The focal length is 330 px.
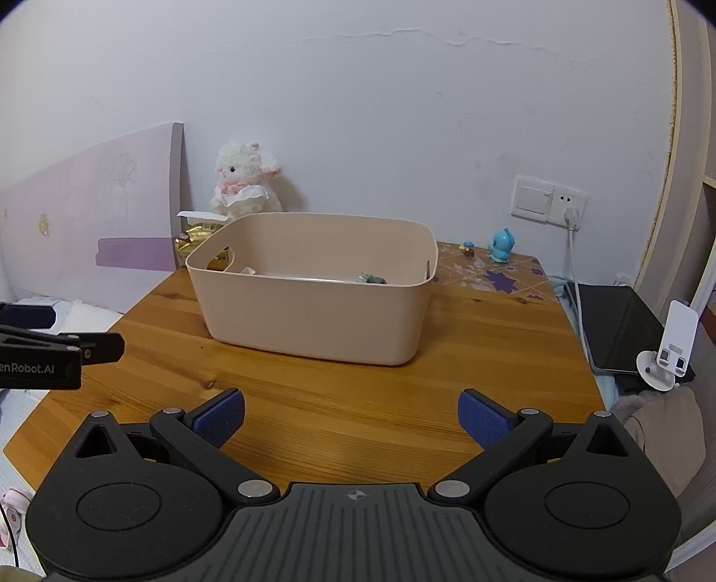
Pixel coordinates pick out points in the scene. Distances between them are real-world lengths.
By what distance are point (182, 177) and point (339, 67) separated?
0.483m

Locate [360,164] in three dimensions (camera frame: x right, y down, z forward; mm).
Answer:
(0, -315, 656)

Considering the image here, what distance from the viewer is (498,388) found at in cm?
36.5

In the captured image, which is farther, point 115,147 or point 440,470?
point 115,147

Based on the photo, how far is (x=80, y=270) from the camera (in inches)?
32.38

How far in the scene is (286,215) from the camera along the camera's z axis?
1.618ft

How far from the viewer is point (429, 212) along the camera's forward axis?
68.9cm

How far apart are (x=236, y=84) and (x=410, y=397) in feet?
2.384

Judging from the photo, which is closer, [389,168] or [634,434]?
[634,434]

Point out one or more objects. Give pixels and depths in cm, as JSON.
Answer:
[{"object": "dark tablet", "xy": [618, 327], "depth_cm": 52.7}, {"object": "small blue figurine", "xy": [501, 246], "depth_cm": 62.5}]

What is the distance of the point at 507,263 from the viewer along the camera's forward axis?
2.124 feet

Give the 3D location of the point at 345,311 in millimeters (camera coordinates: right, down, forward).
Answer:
(-15, -2, 335)

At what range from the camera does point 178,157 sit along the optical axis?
668 mm

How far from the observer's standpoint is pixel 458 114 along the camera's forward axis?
0.558 metres

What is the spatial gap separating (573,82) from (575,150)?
153 millimetres

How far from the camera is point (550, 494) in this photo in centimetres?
5.0

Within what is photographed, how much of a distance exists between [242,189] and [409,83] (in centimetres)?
39.8

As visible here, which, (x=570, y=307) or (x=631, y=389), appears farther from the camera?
(x=570, y=307)
